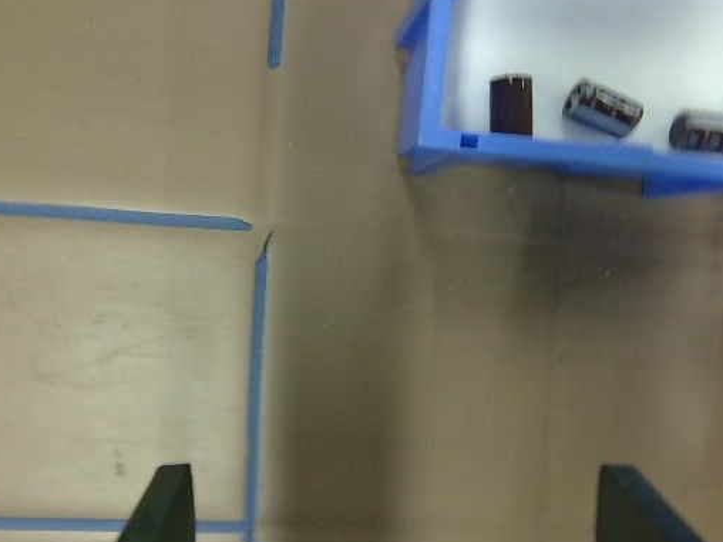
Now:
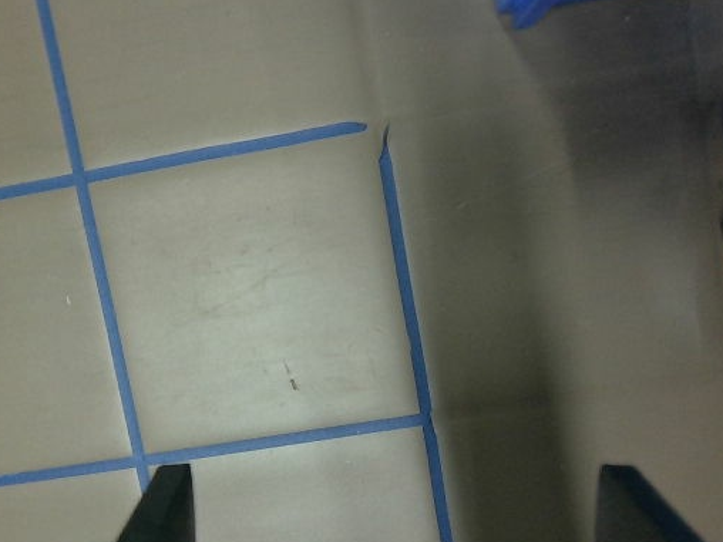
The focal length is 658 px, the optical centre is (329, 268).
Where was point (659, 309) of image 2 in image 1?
[487, 461]
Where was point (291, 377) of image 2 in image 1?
[118, 461]
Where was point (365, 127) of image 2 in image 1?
[249, 227]
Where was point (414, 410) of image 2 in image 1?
[239, 517]
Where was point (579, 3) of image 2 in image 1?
[473, 164]
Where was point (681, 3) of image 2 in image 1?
[559, 187]
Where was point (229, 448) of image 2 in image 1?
[34, 523]
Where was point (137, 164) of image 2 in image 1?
[5, 208]
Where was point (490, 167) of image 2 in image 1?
[361, 294]
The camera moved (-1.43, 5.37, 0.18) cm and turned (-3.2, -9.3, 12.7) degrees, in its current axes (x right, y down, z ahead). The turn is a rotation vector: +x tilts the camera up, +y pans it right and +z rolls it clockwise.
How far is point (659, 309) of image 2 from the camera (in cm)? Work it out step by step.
Same point in image 1: (487, 461)
Lens distortion: small
Corrected for the turn = (487, 461) rotated by (3.2, 9.3, -12.7) degrees = (639, 379)
Disparity in y = 379 - 309 = 70 px
Pixels from centre = 379 - 268 = 111 px
Depth = (focal length * move down - pixels from centre * move ahead) / disparity = (658 * 5.37 - 111 * 0.18) / 70 = (3533.46 - 19.98) / 70 = 3513.48 / 70 = 50.2 cm
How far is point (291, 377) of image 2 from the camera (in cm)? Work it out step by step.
Same point in image 1: (118, 461)
Lens distortion: small
Corrected for the turn = (118, 461) rotated by (3.2, 9.3, -12.7) degrees = (273, 444)
Disparity in y = 444 - 377 = 67 px
Pixels from centre = 444 - 268 = 176 px
Depth = (focal length * move down - pixels from centre * move ahead) / disparity = (658 * 5.37 - 176 * 0.18) / 67 = (3533.46 - 31.68) / 67 = 3501.78 / 67 = 52.3 cm
